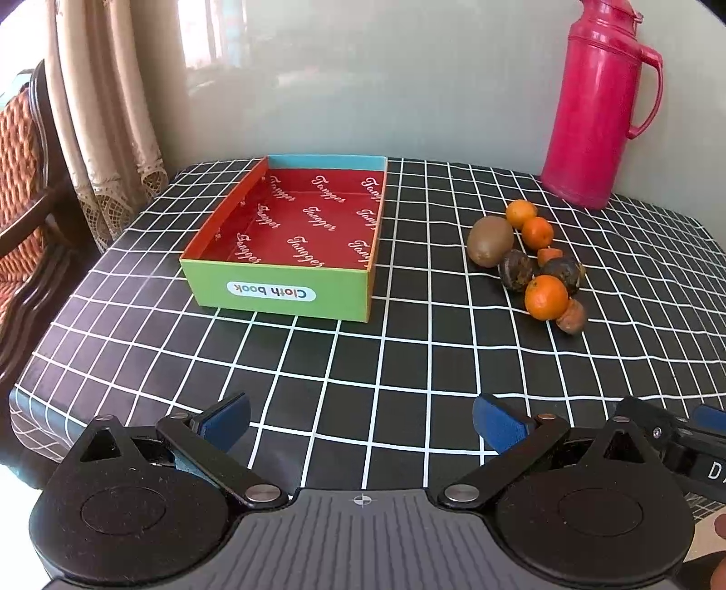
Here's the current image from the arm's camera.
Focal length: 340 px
**Question:** How far is the spot at column 297, row 393 from where the picture was taken?
a) 24.3 centimetres
b) 53.1 centimetres
**Answer:** a

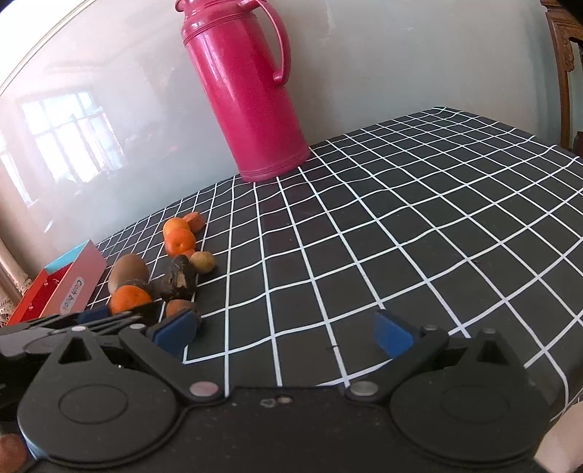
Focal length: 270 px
**Question:** How far is the spot at column 235, row 45 from where the picture was taken?
a) 44.7 centimetres
b) 22.5 centimetres
c) 31.7 centimetres
**Answer:** c

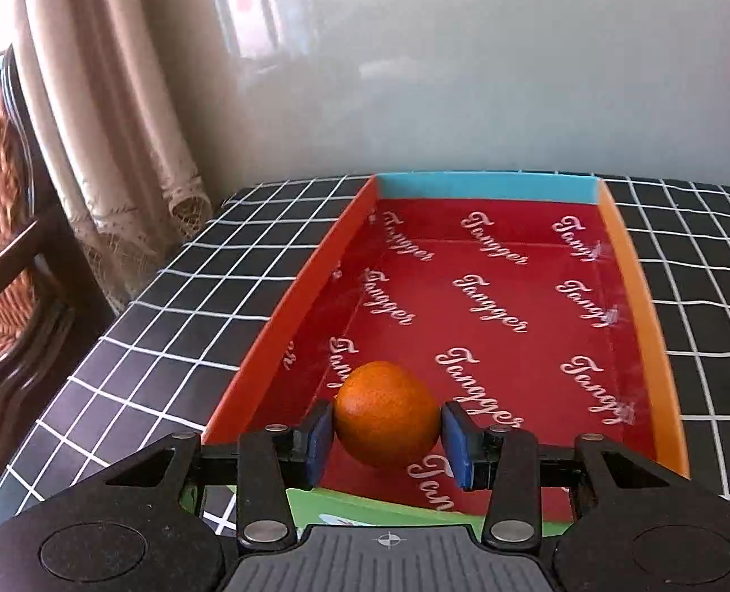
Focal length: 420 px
**Question:** How far is the spot at column 156, row 403 from where the picture was taken?
a) 6.2 centimetres
b) 15.3 centimetres
c) 9.7 centimetres
d) 24.1 centimetres
**Answer:** d

